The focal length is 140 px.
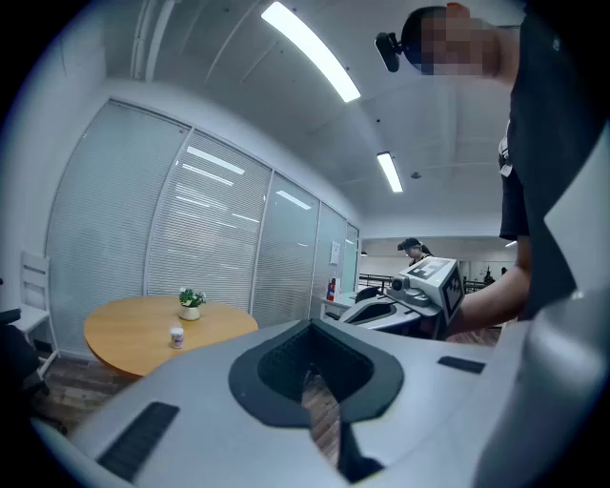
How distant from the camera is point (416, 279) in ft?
0.568

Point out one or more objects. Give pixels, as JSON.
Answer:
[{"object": "cotton swab container", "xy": [177, 335]}]

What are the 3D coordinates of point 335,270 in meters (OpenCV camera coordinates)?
(0.591, 0.514, 2.952)

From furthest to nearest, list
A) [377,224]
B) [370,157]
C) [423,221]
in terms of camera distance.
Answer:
[377,224] → [423,221] → [370,157]

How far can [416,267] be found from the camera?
201mm

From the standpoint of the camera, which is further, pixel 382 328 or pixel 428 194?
pixel 428 194

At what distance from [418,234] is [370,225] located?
1305 millimetres

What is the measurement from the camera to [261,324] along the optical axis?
1.672 metres

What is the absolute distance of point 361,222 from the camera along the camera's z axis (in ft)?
13.084

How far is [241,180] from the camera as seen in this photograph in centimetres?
153.2

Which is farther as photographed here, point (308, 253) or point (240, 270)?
point (308, 253)

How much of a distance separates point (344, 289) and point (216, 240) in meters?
2.872

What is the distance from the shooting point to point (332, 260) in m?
2.883

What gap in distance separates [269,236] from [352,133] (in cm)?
235.0

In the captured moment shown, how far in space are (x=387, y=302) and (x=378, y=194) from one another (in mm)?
4082

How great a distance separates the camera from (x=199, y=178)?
3.898 feet

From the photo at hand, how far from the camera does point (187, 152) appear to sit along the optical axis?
41.65 inches

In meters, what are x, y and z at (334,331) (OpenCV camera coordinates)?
(0.018, 0.058, 0.087)
